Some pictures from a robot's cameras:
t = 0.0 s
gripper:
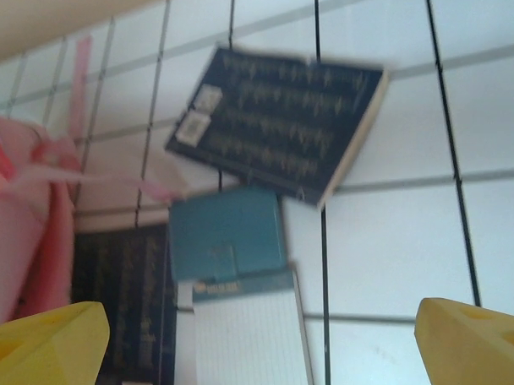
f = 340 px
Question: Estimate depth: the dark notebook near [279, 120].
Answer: 30.0 centimetres.

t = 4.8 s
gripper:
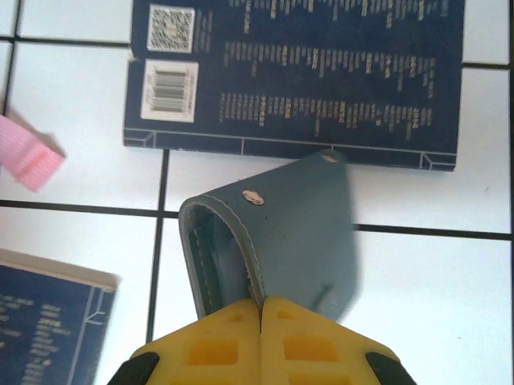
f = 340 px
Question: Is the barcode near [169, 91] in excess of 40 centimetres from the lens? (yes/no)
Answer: No.

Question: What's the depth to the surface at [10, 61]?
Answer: 19.8 centimetres.

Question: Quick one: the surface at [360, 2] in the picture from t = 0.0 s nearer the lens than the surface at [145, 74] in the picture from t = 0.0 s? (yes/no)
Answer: Yes.

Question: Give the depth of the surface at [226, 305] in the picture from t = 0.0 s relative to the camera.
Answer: 27.9 centimetres.

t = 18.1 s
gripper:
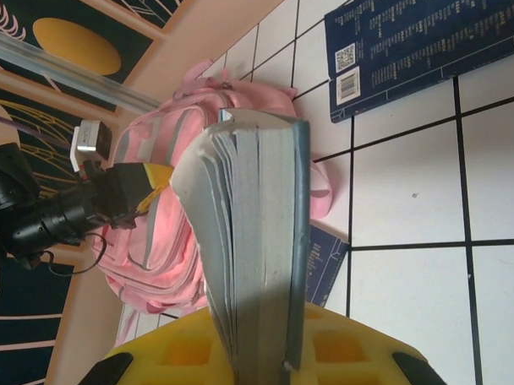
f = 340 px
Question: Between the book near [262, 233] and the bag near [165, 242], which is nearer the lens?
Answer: The book.

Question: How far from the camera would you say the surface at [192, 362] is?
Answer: 6.6 centimetres.

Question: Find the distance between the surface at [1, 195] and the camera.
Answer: 34.8 centimetres.

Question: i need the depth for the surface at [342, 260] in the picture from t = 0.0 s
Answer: 26.0 centimetres.

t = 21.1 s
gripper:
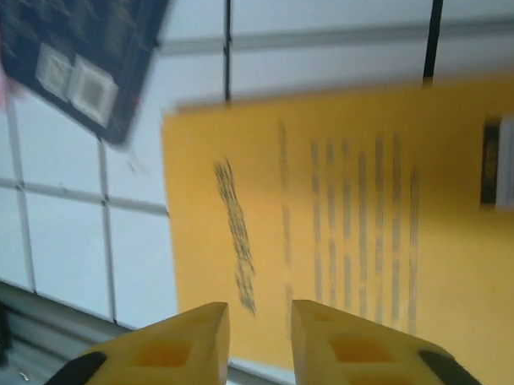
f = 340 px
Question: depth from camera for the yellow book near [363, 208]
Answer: 15.4 centimetres.

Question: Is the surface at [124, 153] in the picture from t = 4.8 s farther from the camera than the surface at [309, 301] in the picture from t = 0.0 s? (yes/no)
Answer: No.

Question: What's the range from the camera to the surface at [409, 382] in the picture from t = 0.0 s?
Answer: 21.9 centimetres.

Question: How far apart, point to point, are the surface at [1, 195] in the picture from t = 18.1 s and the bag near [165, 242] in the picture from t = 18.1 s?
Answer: 17.7 centimetres.

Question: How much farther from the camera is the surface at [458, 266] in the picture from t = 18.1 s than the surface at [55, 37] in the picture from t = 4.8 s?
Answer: 3.2 centimetres.

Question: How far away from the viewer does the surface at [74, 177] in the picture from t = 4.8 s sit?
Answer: 19.1 centimetres.

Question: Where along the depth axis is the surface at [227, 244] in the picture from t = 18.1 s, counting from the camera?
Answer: 6.0 centimetres.

